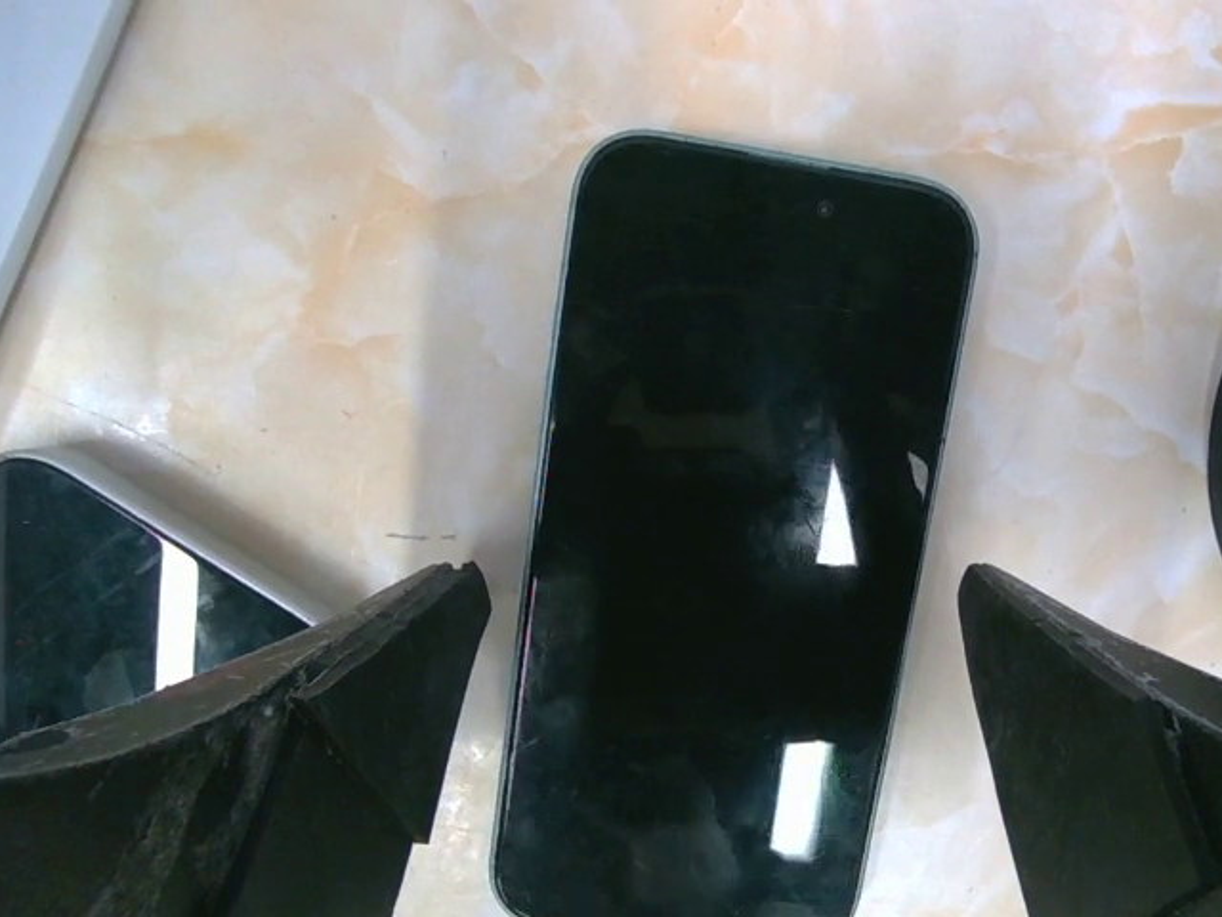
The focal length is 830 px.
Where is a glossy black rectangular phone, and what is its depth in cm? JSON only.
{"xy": [745, 478], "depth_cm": 14.9}
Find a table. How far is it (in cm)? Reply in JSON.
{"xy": [306, 230], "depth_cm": 14.6}
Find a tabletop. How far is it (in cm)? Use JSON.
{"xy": [1108, 115], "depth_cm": 15.6}
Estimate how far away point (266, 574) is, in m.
0.146
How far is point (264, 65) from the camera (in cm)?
14.3
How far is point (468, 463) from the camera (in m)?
0.153
